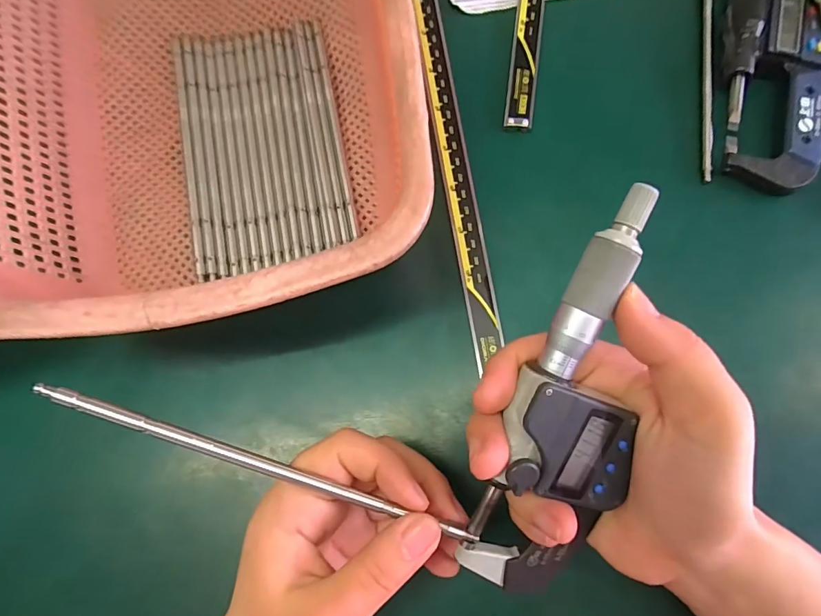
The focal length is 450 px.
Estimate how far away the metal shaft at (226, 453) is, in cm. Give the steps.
Opposite edges: (33, 386), (469, 537)
Physical size ~ 17.2 cm
Size in the image = sqrt((469 - 33)**2 + (537 - 386)**2) = 461 px
Distance from the camera = focal length * physical size / size in the image = 450 * 17.2 / 461 = 16.8 cm
